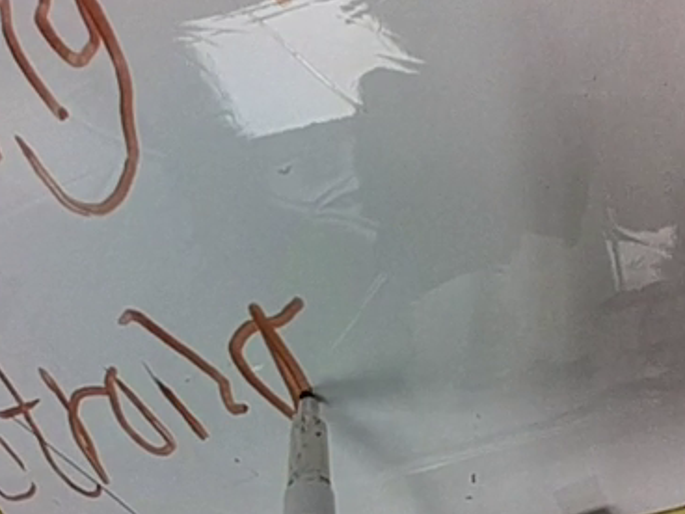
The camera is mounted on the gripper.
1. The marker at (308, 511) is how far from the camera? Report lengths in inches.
4.2 inches.
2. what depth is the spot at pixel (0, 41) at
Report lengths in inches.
4.7 inches.
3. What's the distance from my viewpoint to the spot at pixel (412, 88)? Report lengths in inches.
4.3 inches.
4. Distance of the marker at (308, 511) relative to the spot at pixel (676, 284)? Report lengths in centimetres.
8.2 centimetres.
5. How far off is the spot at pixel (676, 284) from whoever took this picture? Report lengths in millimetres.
114 millimetres.
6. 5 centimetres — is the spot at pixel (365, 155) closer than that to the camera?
No.
